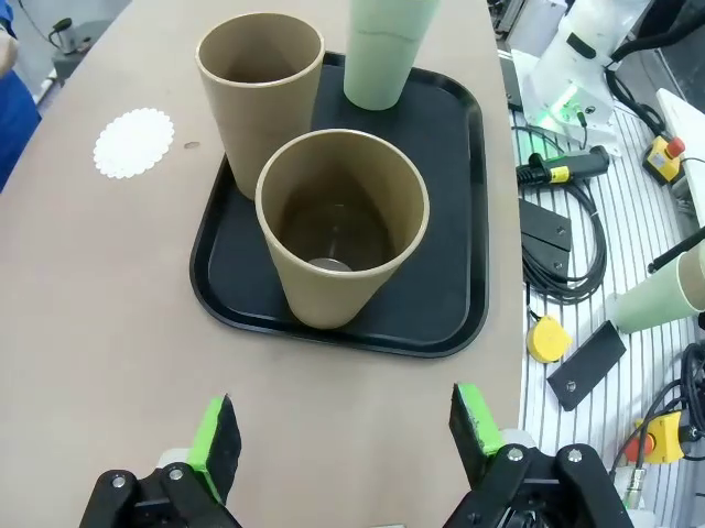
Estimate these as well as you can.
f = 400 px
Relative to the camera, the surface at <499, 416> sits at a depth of 31.8 cm.
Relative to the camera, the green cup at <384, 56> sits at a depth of 34.3 cm.
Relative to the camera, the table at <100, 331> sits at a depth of 30.1 cm.
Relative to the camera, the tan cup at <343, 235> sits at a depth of 31.5 cm.
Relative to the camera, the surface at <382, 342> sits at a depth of 32.8 cm.
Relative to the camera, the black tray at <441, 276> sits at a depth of 35.6 cm.
